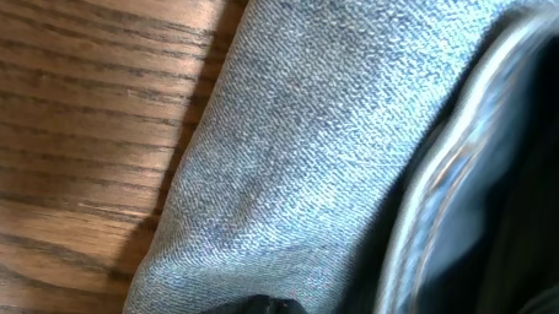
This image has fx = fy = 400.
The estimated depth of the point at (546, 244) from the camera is 9.7 cm.
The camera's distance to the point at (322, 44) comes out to 7.9 cm.
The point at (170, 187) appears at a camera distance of 8.6 cm.
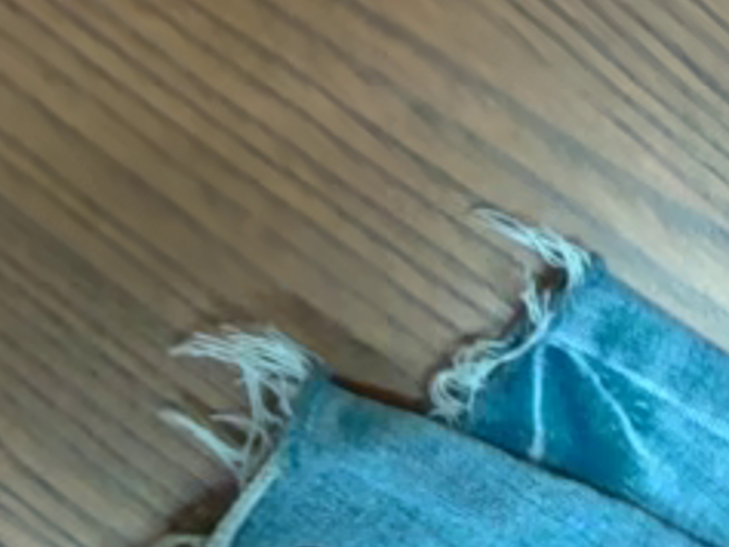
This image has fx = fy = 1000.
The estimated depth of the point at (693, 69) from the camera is 18.9 cm.
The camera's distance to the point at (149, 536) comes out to 19.9 cm.
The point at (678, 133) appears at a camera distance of 19.0 cm.
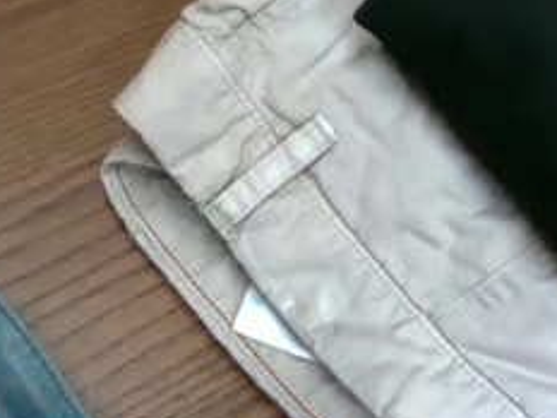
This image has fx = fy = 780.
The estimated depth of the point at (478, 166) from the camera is 27.6 cm.
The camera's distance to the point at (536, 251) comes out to 26.9 cm.
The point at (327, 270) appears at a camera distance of 27.7 cm.
